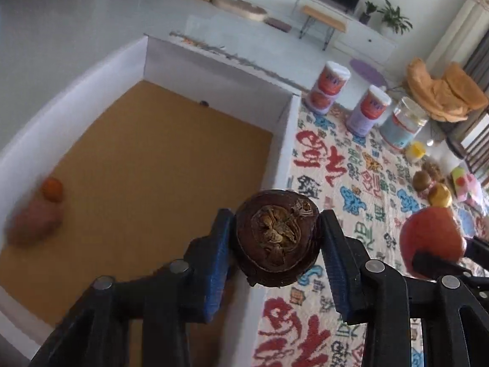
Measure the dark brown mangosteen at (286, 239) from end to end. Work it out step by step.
Physical size: about 3.6 cm
Edges: (232, 235), (319, 242)
Size in the image = sqrt((319 - 232)^2 + (242 - 235)^2) = 87 px
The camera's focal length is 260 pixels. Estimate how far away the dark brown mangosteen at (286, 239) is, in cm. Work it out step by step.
Depth = focal length * physical size / size in the image = 260 * 3.6 / 87 = 10.8 cm
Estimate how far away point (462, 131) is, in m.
2.238
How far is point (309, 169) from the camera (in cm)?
48.0
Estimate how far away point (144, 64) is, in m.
0.434
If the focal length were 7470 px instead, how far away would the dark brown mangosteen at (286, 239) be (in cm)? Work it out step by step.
Depth = focal length * physical size / size in the image = 7470 * 3.6 / 87 = 309.1 cm
